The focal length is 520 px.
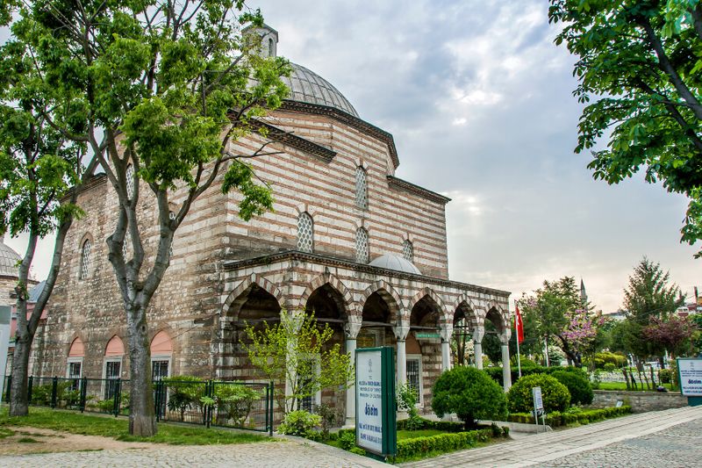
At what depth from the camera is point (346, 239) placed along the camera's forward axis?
66.3 ft

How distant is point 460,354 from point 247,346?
1701 cm

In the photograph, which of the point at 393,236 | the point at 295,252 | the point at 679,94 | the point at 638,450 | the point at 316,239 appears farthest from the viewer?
the point at 393,236

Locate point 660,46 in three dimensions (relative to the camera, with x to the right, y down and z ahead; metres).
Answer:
(5.15, -3.11, 8.59)

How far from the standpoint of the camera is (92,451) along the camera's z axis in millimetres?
9570

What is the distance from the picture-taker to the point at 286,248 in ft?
58.5

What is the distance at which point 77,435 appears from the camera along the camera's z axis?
11.7 meters

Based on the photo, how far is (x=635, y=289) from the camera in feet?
128

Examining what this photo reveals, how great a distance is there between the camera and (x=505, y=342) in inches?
875

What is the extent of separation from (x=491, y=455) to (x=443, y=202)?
16.7 metres

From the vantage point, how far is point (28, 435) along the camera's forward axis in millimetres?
11586

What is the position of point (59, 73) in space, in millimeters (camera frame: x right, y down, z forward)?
(-6501, -3578, 11492)

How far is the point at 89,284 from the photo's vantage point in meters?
21.9

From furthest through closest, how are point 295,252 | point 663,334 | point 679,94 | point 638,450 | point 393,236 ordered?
point 663,334, point 393,236, point 295,252, point 638,450, point 679,94

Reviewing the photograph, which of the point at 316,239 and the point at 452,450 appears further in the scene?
the point at 316,239

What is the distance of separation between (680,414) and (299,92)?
19.2 metres

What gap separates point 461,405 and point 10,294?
3521 cm

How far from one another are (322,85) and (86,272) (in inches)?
534

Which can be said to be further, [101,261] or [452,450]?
[101,261]

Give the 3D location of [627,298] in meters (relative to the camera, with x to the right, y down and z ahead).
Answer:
(21.22, 4.98, 39.53)

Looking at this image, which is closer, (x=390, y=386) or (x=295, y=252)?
(x=390, y=386)

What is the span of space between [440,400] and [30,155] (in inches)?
583

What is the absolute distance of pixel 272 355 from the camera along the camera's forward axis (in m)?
13.5
